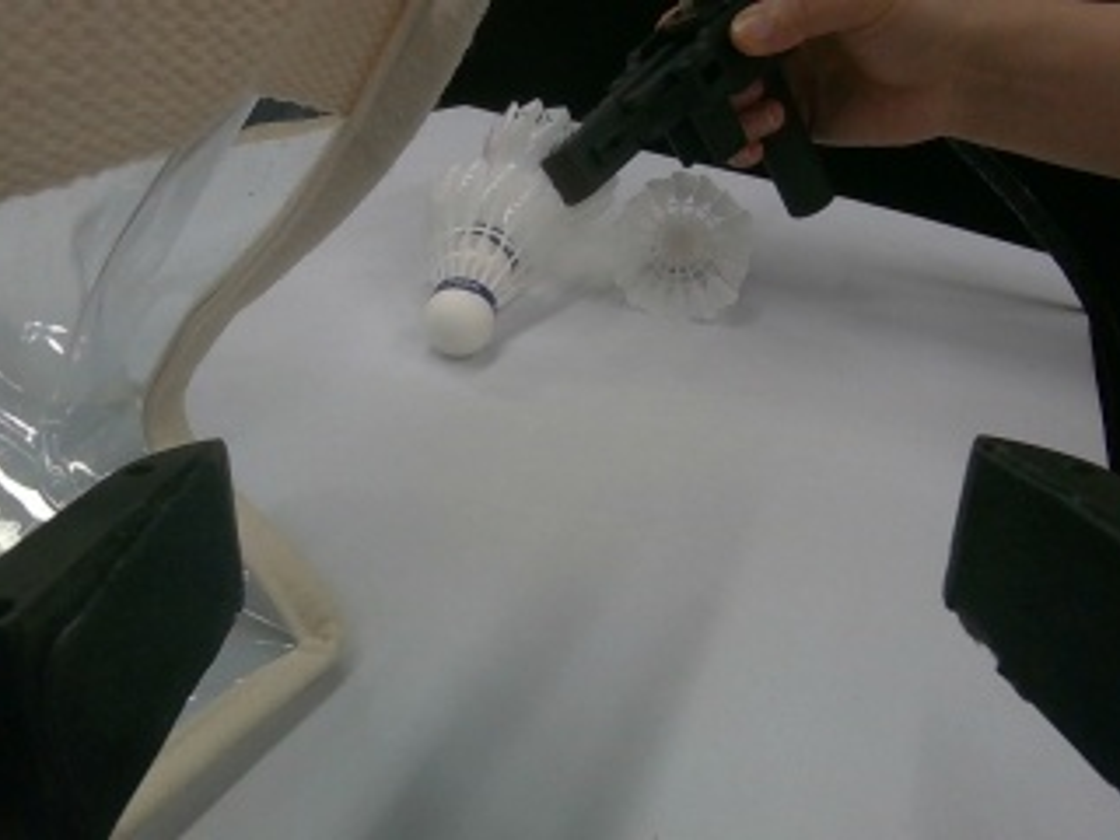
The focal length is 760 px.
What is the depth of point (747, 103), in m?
0.33
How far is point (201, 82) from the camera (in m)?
0.08
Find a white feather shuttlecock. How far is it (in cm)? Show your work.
Position in the image: (680, 225)
Endpoints: (682, 173), (682, 316)
Size in pixels = 316 - 173 = 143 px
True size: about 6.4 cm
Distance from the camera = focal length * true size / size in pixels = 760 * 6.4 / 143 = 34.0 cm
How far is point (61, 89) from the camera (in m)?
0.07
